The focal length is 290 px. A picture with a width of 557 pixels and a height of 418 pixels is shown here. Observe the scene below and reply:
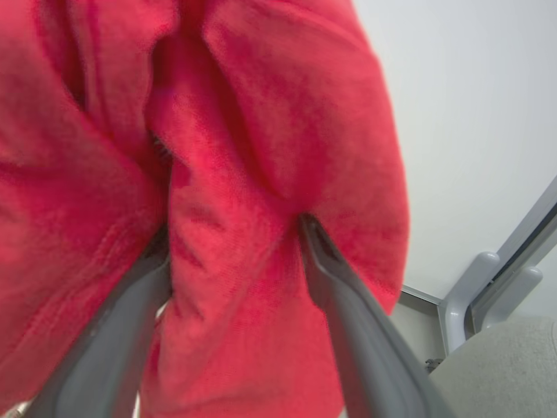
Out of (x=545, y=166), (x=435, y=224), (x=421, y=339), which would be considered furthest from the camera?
(x=421, y=339)

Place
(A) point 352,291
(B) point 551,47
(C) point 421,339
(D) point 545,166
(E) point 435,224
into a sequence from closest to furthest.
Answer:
(A) point 352,291
(B) point 551,47
(D) point 545,166
(E) point 435,224
(C) point 421,339

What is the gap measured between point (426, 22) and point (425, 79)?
3.42 inches

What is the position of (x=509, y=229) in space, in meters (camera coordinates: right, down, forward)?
(0.440, 0.038, 0.584)

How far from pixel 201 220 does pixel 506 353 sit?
432 mm

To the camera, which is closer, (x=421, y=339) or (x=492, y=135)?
(x=492, y=135)

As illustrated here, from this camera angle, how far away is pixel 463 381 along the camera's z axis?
0.383 meters

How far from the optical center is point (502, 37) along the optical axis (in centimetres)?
45.0

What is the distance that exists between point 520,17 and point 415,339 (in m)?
0.647

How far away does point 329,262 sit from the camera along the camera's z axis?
0.263 feet

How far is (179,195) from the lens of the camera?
2.88 inches

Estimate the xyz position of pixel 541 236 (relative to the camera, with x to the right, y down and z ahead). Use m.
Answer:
(0.493, 0.052, 0.574)

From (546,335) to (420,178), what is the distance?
32.2 centimetres

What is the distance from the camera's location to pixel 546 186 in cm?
52.8

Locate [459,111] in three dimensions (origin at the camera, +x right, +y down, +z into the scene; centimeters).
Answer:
(30.8, -16.7, 51.7)

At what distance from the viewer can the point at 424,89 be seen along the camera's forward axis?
0.516 meters

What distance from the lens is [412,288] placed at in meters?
0.724

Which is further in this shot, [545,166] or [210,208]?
[545,166]

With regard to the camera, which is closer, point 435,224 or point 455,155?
point 455,155

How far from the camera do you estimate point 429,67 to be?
1.636ft

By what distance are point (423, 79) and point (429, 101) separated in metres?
0.039

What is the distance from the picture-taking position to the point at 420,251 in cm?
66.8

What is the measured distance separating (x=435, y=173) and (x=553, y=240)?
0.808ft
